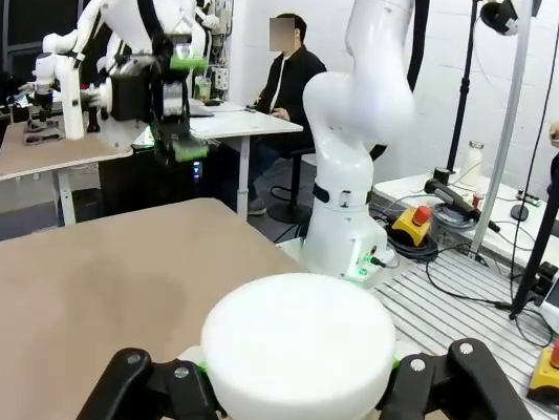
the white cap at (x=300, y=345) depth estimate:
95 millimeters
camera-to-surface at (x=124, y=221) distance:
650 millimeters
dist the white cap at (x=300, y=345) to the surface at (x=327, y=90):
614 millimeters
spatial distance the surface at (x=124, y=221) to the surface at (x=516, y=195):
1251 millimeters
